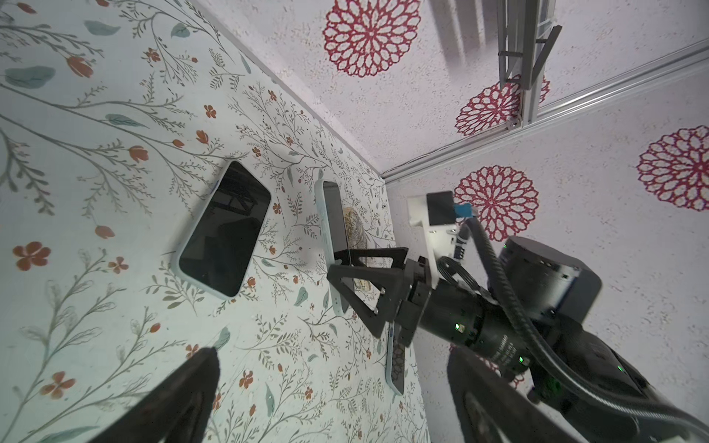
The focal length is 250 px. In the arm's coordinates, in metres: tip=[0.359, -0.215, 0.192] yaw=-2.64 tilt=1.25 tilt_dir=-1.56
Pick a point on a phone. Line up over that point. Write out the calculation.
Phone: pixel (210, 260)
Going straight down, the gripper lands at: (140, 365)
Gap right in the picture ≈ 0.026 m
Gap up in the picture ≈ 0.084 m
Picture right, in the arm's axes = (cos(yaw), sin(yaw)) = (cos(-2.64), sin(-2.64)) = (-0.877, -0.481)
Picture up, in the arm's axes = (-sin(yaw), cos(yaw)) = (0.481, -0.877)
Move = gap right × picture right + gap up × picture up = 0.026 × (-0.877, -0.481) + 0.084 × (0.481, -0.877) = (0.018, -0.086) m
Target = tip + move = (0.359, -0.215) + (0.018, -0.086) = (0.377, -0.301) m
Distance to move = √(0.018² + (-0.086)²) = 0.088 m
Lined up before moving (within 0.02 m)? 0.088 ≥ 0.02, so no
